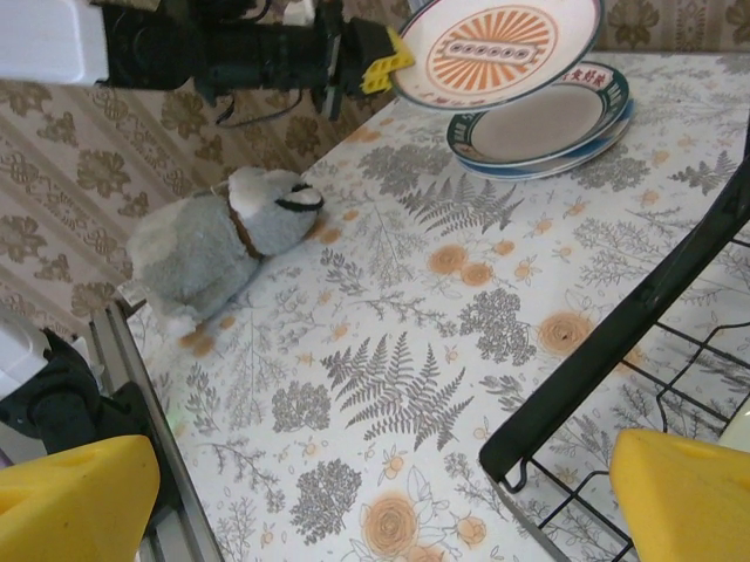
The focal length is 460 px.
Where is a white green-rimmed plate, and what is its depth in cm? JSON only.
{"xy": [553, 122], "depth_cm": 51.2}
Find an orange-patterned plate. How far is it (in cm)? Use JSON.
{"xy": [485, 53], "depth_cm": 44.0}
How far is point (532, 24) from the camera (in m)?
0.43
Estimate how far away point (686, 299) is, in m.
0.34
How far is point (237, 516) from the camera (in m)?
0.37
